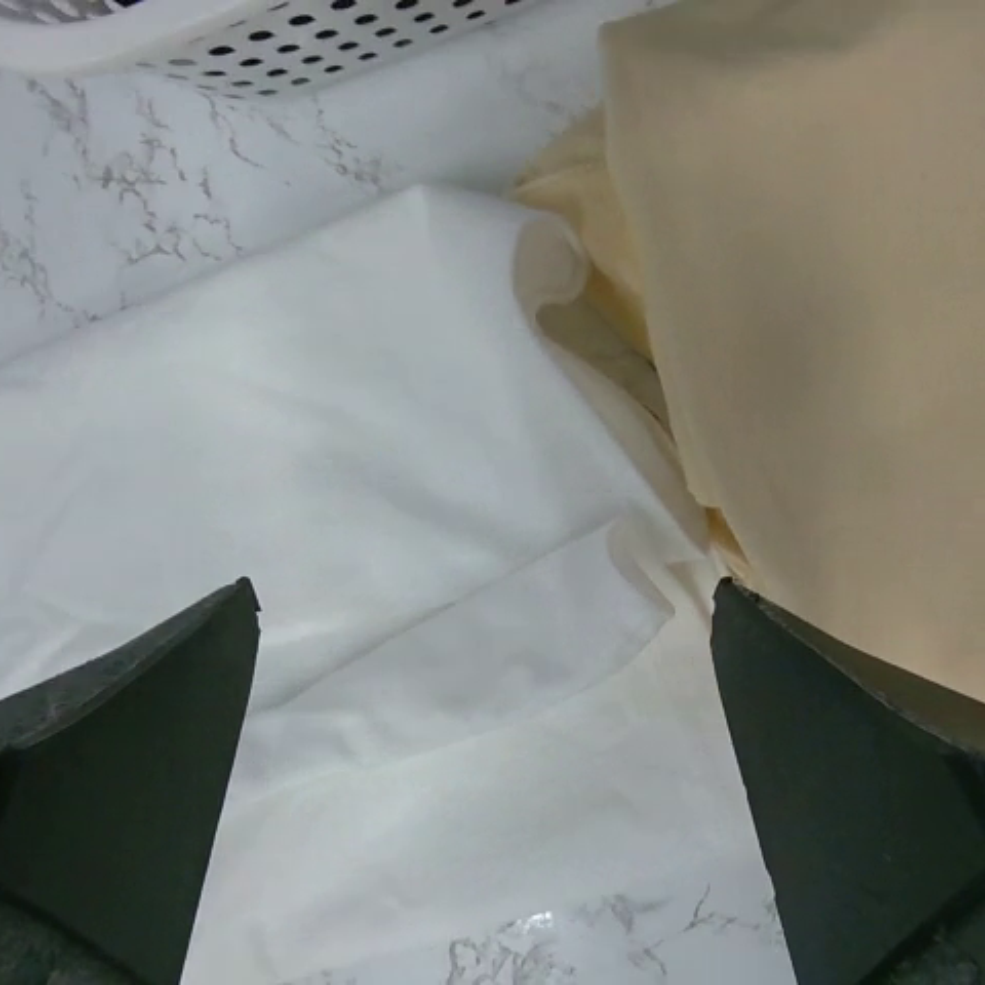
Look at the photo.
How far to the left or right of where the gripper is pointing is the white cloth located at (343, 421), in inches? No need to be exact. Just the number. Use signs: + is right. -2
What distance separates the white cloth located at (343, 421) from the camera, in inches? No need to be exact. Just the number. 10
